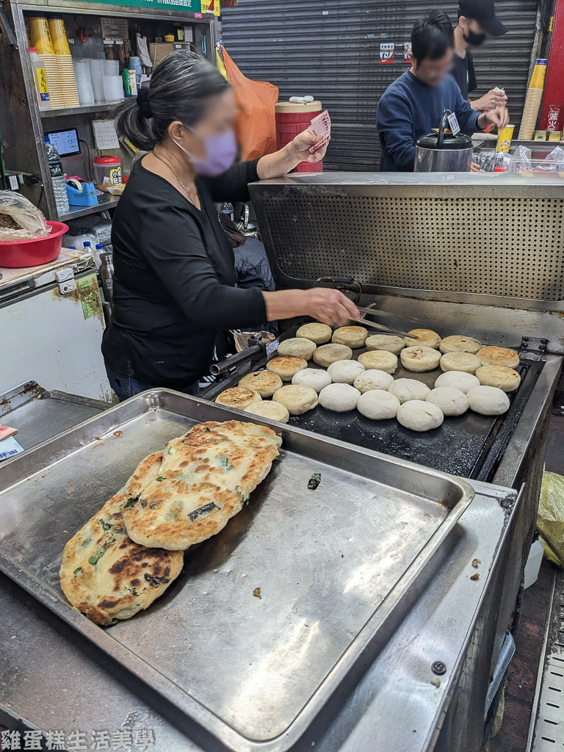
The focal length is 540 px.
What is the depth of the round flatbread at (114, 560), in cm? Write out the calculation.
Opposite edges: (101, 626), (177, 551)
Physical span ≈ 22.3 cm
Apparent span = √((177 - 101)² + (626 - 551)²) = 107 px
Depth = focal length × physical span / apparent span = 540 × 22.3 / 107 = 112.5 cm
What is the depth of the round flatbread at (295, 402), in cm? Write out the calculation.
Opposite edges: (272, 398), (318, 398)
Physical span ≈ 17.1 cm
Apparent span = 318 - 272 = 46 px
Depth = focal length × physical span / apparent span = 540 × 17.1 / 46 = 200.7 cm
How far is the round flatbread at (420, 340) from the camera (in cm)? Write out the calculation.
Opposite edges: (405, 338), (440, 341)
Physical span ≈ 15.6 cm
Apparent span = √((440 - 405)² + (341 - 338)²) = 35 px
Depth = focal length × physical span / apparent span = 540 × 15.6 / 35 = 240.7 cm
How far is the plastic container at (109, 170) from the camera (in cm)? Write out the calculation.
Opposite edges: (100, 155), (100, 189)
Physical span ≈ 30.9 cm
Apparent span = 189 - 155 = 34 px
Depth = focal length × physical span / apparent span = 540 × 30.9 / 34 = 490.8 cm
